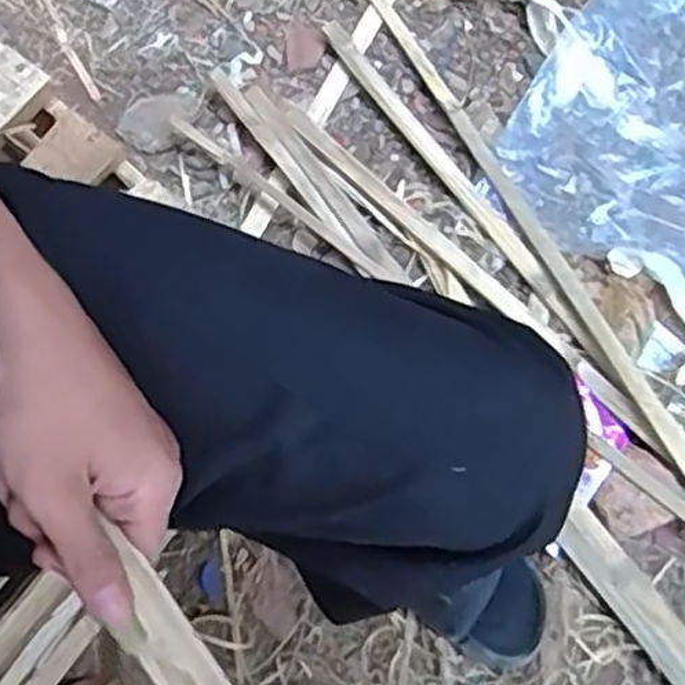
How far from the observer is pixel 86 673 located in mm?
773

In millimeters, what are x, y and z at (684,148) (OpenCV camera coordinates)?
(385, -222, 947)

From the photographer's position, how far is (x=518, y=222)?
90.6 centimetres

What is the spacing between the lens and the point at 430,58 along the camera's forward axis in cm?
97.9

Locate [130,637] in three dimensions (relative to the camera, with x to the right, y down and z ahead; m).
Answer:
(-0.082, 0.111, 0.352)

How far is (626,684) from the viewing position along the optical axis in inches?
31.82

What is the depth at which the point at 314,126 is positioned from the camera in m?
0.91

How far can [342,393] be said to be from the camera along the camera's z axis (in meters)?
0.36

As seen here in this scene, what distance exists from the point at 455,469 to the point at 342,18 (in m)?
0.76

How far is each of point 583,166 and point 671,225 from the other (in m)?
0.12

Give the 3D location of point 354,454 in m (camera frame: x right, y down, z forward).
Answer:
(0.005, 0.043, 0.360)

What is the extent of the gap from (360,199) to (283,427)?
1.839 feet

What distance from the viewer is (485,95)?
38.37 inches

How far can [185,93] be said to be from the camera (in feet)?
3.08

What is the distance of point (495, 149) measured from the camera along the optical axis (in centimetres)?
93.7
